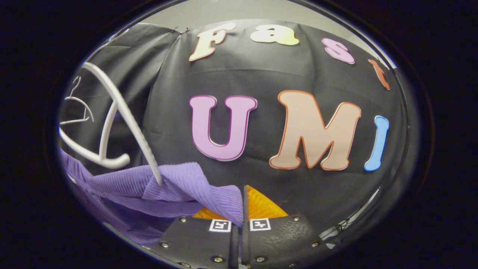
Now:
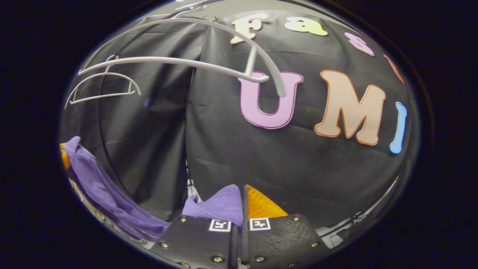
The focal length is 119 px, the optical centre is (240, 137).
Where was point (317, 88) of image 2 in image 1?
[274, 114]
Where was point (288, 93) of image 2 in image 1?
[239, 122]
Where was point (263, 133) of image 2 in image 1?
[216, 164]
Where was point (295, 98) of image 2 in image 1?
[247, 127]
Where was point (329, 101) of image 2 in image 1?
[287, 130]
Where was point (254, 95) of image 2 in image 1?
[205, 123]
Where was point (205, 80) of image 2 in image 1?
[159, 104]
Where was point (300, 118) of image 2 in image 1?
[253, 150]
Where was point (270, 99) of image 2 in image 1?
[221, 128]
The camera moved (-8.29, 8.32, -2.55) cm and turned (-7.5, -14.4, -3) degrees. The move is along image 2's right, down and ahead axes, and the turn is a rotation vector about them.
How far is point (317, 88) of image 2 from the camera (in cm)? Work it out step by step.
Match in image 1: (274, 114)
Lens distortion: too large to triangulate
Depth: about 34.0 cm
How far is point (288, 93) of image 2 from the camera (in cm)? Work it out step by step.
Match in image 1: (239, 122)
Lens distortion: too large to triangulate
Depth: about 40.5 cm
